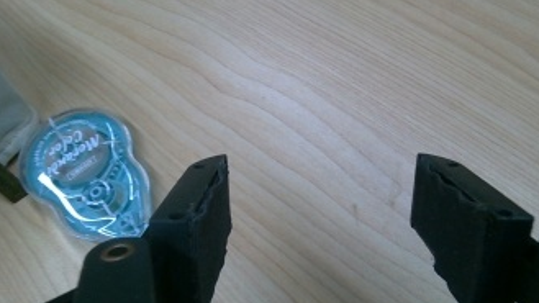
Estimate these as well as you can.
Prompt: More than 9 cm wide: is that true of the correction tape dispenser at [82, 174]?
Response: no

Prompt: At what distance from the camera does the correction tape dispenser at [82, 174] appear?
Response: Somewhere near 16.1 cm.

